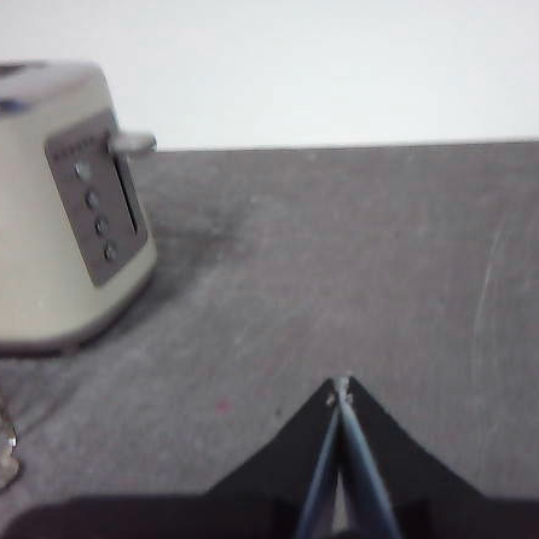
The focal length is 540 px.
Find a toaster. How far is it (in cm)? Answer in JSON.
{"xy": [35, 198], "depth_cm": 33.4}
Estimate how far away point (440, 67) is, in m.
0.703
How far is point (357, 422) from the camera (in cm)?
10.4
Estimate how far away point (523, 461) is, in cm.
28.5
